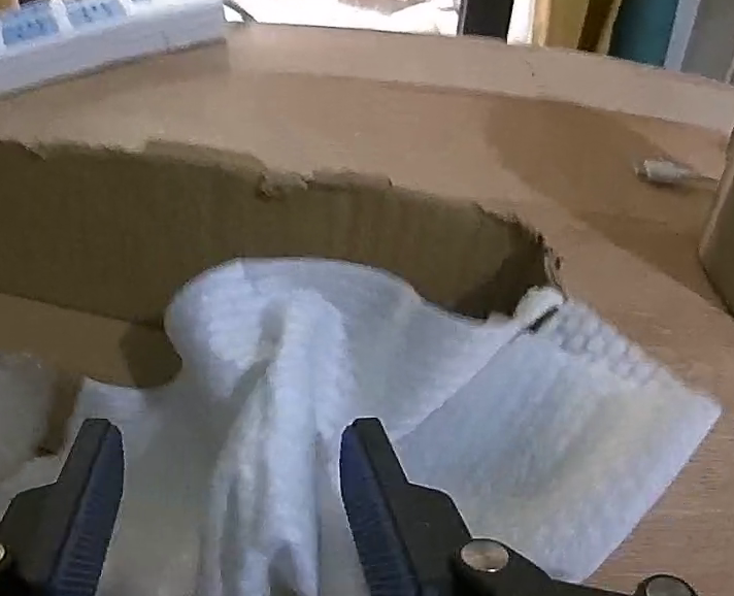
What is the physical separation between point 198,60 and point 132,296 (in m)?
0.206

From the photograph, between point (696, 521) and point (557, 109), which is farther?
point (557, 109)

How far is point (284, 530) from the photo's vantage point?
10.0 cm

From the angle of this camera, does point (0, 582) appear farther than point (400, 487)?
No

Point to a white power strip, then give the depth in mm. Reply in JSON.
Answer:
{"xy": [73, 37], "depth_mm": 310}

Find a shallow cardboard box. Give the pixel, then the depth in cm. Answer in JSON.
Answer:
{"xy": [199, 223], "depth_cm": 17.5}

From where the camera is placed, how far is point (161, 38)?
340mm

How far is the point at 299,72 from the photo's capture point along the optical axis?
1.127ft

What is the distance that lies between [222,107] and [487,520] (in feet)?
0.856

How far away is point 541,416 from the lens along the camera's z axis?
0.123 m

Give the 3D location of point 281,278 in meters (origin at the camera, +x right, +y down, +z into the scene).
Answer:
(-0.019, -0.004, 0.145)

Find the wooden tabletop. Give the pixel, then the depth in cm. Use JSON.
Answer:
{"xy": [599, 128], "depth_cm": 33.1}

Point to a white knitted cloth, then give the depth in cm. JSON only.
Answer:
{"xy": [341, 396], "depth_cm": 13.0}

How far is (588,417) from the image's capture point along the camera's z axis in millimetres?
118

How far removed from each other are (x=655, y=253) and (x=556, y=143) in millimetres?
83

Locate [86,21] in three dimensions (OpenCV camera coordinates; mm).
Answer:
(-159, -163, 320)

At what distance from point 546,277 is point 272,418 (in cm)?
7.7

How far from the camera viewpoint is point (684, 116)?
354mm

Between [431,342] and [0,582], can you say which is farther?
[431,342]

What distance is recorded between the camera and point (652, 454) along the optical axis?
103 millimetres

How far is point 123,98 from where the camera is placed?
0.315 m
